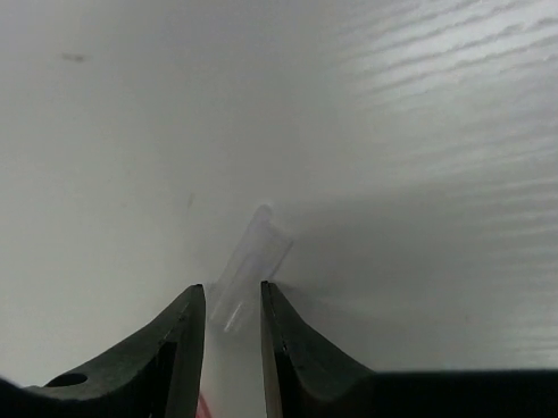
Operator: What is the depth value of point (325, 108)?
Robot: 0.141 meters.
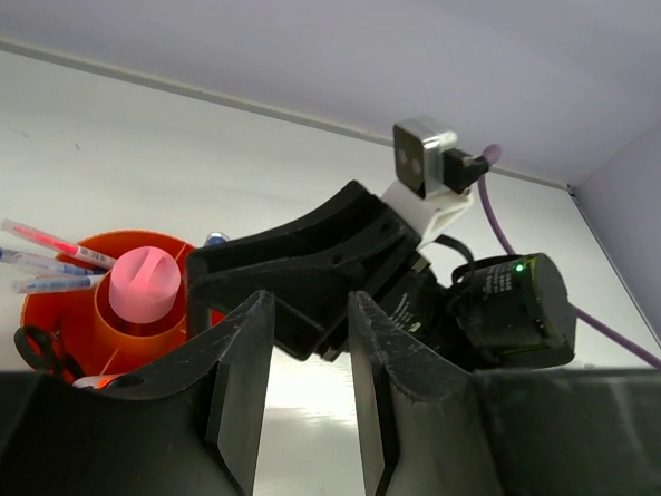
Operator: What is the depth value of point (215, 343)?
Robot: 0.095 meters.
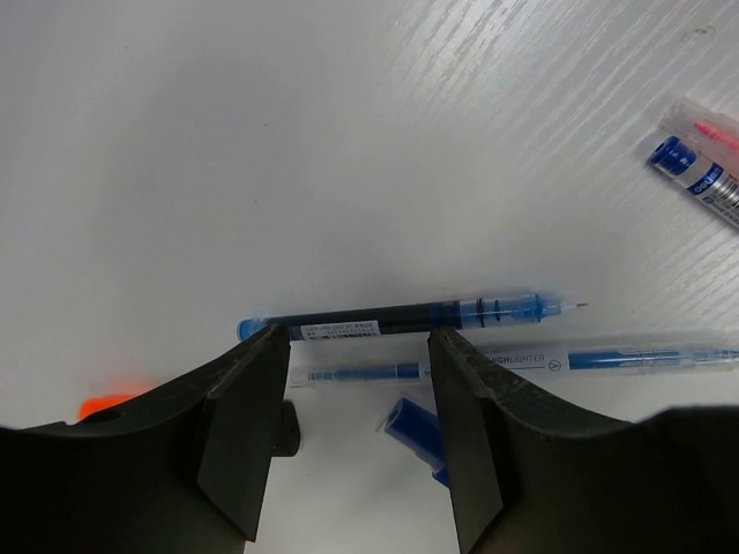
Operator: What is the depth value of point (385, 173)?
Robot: 0.145 meters.
